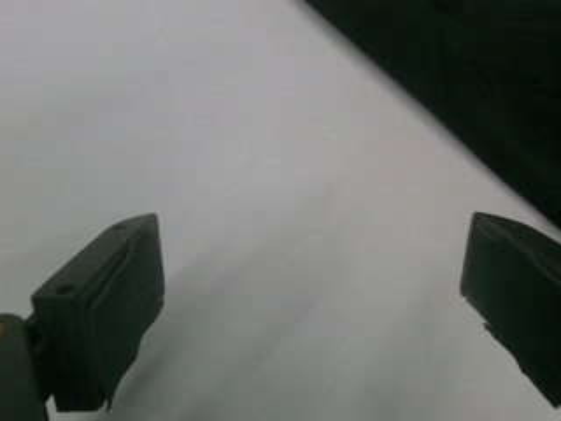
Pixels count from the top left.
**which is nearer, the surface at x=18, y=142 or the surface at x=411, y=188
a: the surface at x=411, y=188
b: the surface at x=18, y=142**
b

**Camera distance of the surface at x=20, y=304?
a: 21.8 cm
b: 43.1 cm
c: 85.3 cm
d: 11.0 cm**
d

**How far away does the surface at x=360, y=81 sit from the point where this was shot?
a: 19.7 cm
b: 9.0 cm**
a

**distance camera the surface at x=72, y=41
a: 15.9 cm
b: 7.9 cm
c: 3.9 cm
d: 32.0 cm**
a

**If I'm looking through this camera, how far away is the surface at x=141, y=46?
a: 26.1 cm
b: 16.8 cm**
b

